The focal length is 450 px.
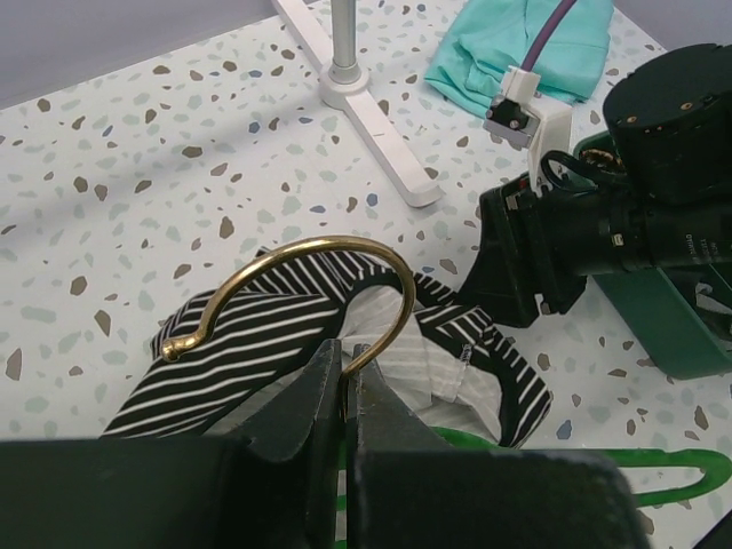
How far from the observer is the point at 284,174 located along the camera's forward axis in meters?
0.468

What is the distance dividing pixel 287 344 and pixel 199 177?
252mm

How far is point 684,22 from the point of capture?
1.999ft

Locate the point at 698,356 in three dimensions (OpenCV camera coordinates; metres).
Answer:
(0.263, 0.063, 0.357)

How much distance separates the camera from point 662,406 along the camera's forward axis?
0.397 m

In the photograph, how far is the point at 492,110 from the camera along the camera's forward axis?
0.967 feet

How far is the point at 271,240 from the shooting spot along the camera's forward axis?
0.435 meters

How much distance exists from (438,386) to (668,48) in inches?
25.66

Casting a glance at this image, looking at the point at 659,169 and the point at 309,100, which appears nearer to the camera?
the point at 659,169

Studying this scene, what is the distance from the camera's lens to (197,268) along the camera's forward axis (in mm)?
418

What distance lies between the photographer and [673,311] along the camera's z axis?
0.361m

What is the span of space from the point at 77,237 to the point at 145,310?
106 mm

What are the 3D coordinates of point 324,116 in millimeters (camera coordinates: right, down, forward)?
(-56, -184, 504)

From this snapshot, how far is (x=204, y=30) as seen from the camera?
0.548 meters

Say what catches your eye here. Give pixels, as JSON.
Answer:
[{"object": "hanger", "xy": [300, 247]}]

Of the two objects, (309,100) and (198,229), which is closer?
(198,229)

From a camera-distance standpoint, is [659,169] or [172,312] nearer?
[659,169]

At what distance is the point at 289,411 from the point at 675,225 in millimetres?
250
